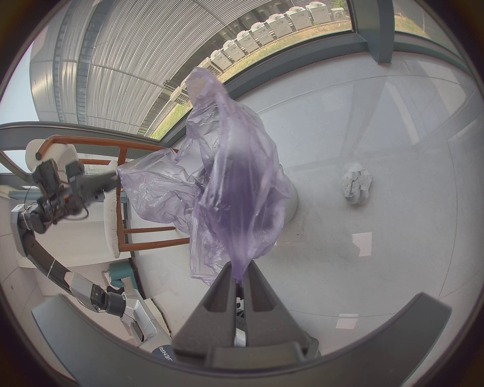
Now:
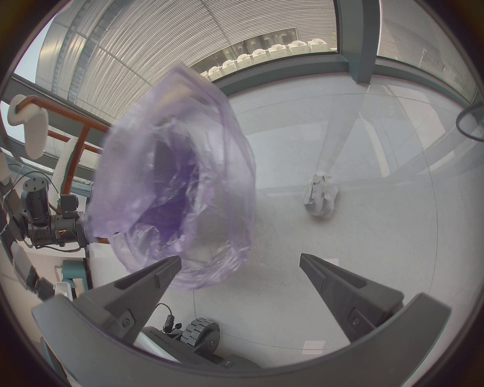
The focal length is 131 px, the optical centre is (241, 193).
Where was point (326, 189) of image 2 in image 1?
[362, 182]
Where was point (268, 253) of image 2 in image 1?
[314, 236]
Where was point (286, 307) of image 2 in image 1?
[331, 280]
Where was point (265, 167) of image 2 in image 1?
[305, 161]
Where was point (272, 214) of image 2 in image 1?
[316, 203]
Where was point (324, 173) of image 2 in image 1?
[359, 166]
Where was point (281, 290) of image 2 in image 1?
[326, 266]
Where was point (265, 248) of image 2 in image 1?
[311, 232]
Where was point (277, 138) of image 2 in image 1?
[312, 130]
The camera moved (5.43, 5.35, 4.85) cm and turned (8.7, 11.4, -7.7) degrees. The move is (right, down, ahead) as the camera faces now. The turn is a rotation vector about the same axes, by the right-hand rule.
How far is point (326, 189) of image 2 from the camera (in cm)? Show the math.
In image 1: (362, 182)
Lens distortion: too large to triangulate
Estimated depth ≈ 23.2 cm
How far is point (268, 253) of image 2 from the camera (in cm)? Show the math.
In image 1: (314, 236)
Lens distortion: too large to triangulate
Estimated depth ≈ 29.7 cm
